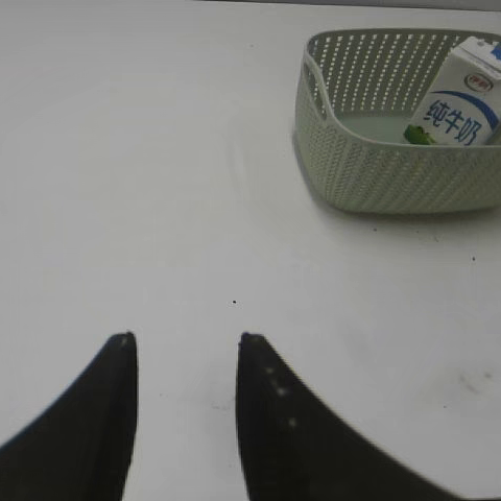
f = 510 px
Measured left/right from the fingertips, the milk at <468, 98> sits 22 cm right.
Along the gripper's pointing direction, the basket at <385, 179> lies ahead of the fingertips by 26 cm.
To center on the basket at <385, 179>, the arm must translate right.
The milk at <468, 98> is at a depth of 40 cm.
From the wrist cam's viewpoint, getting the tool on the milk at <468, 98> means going up.
